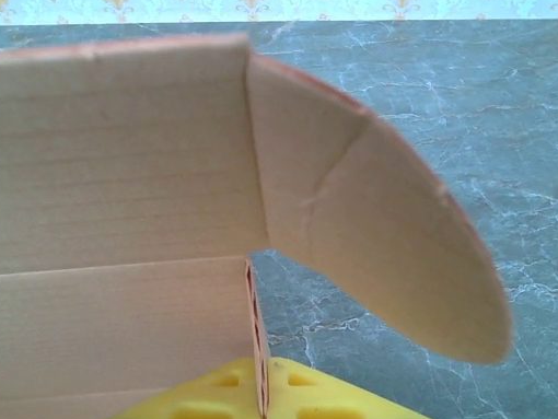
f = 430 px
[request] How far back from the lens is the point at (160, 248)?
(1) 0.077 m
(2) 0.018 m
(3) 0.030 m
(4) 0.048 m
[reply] 1
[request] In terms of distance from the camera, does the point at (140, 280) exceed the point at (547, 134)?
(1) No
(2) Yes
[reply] 1
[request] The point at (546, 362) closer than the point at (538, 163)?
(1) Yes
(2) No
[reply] 1
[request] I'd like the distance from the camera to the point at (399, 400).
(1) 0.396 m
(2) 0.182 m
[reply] 2
